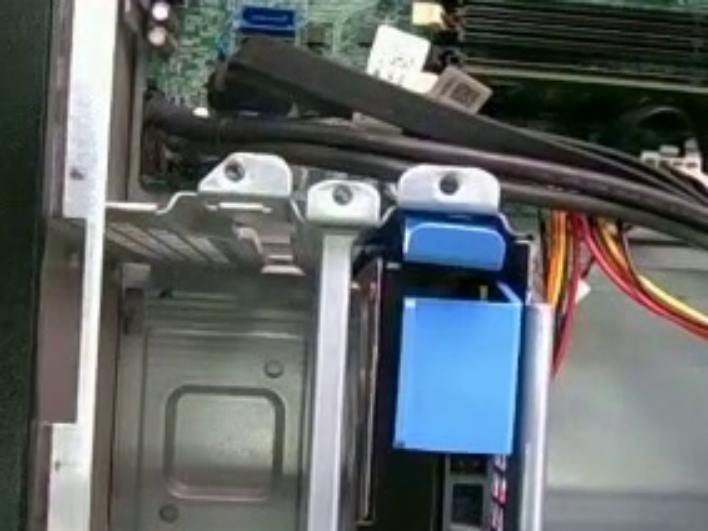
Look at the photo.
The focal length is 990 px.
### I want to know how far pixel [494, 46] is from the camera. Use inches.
About 12.2 in

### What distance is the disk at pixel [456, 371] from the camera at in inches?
About 6.5 in

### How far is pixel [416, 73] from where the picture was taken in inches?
About 9.6 in

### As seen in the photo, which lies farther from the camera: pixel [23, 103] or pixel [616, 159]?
Pixel [616, 159]

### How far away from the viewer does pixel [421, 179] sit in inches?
About 6.6 in

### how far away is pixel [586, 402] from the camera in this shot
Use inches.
About 12.8 in

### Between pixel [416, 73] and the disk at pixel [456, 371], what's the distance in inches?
About 4.0 in

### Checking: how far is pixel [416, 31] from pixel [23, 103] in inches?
About 7.1 in

